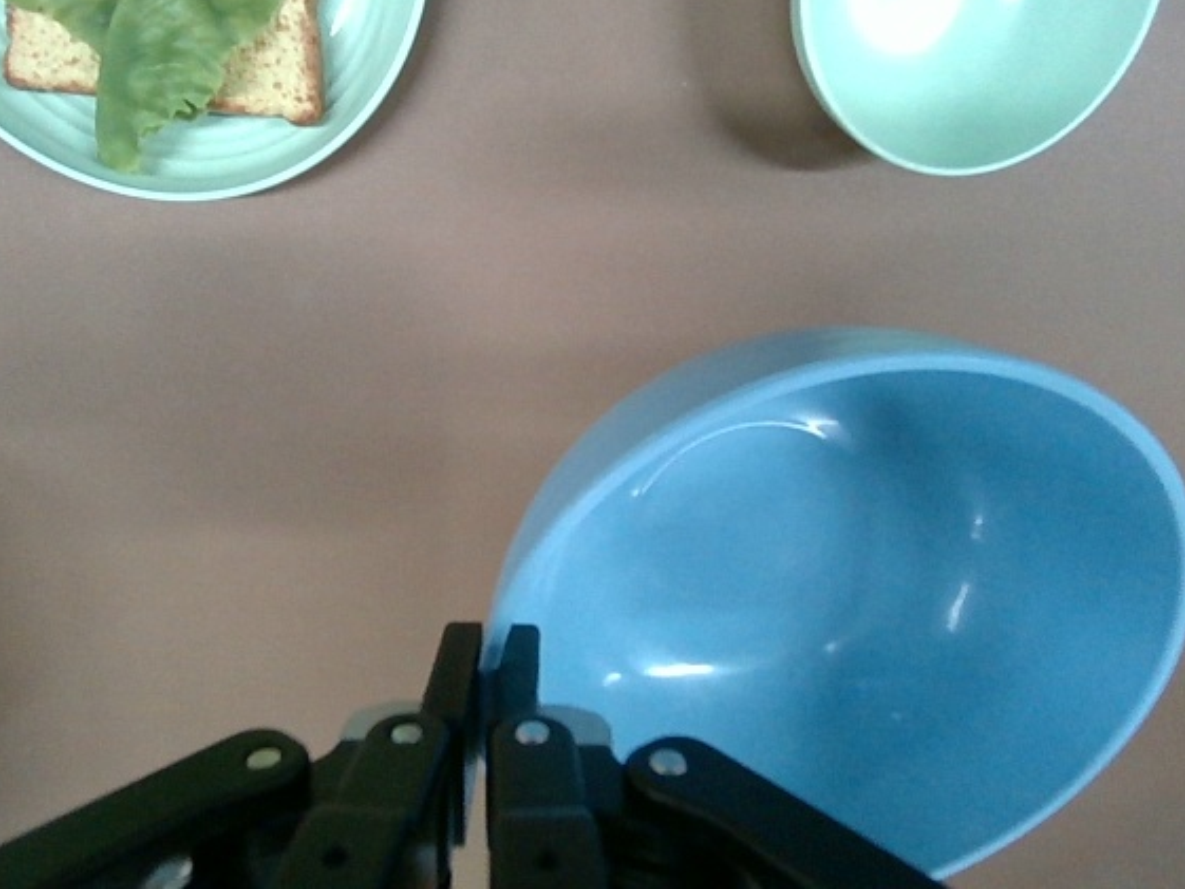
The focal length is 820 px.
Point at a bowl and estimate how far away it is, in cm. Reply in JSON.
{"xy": [883, 562], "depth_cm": 19.2}
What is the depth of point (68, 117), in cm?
32.0
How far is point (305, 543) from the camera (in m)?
0.407
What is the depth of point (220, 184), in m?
0.324
